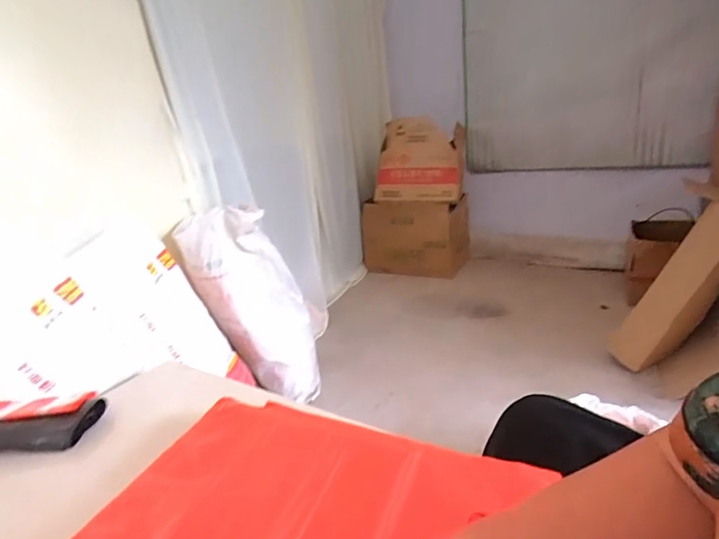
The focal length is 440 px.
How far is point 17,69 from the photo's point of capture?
1.059 m

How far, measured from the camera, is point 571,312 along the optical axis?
6.853ft

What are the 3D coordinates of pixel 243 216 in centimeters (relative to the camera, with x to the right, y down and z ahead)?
(-33.5, -15.4, 127.4)

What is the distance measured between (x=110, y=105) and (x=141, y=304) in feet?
2.028

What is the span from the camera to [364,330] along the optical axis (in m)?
2.044

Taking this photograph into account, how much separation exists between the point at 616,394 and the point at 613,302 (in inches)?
26.05

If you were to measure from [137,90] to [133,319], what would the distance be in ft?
2.355

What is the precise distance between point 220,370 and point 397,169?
4.929ft

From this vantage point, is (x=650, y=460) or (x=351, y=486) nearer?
(x=650, y=460)

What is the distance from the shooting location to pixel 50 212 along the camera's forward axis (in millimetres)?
1215

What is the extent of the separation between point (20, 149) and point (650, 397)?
195.9cm

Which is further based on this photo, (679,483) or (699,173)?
(699,173)

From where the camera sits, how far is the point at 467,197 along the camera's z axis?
250.7 centimetres

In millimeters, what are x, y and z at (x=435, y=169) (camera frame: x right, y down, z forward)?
(395, -523, 2288)

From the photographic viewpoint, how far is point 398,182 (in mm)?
2358

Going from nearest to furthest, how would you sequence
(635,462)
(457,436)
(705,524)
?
(705,524) < (635,462) < (457,436)

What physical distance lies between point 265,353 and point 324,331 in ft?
2.009

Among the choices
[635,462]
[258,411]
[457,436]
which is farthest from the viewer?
[457,436]

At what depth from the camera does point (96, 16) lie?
45.57 inches

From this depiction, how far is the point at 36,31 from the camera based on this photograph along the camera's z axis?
105.6 centimetres

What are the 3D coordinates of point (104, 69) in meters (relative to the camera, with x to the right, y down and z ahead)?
(-0.716, -0.560, 1.234)

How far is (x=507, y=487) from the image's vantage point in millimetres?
531
